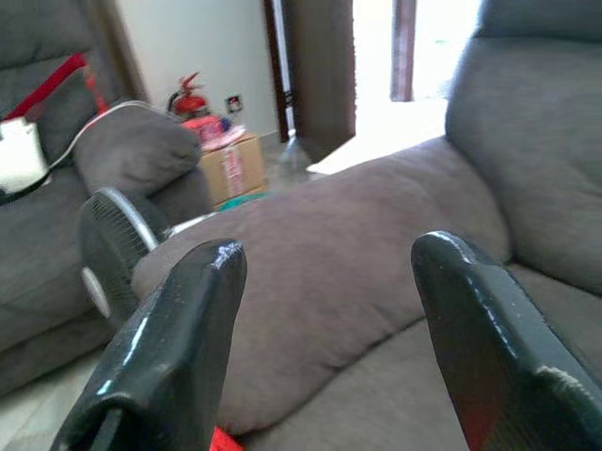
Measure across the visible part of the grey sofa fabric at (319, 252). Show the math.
Real size ~ 24.4 cm
Opposite edges: (282, 194), (377, 342)
Size in pixels = sqrt((377 - 282)**2 + (342 - 194)**2) = 176 px
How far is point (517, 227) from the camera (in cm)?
59.0
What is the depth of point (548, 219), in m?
0.547
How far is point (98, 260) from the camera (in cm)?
68.7
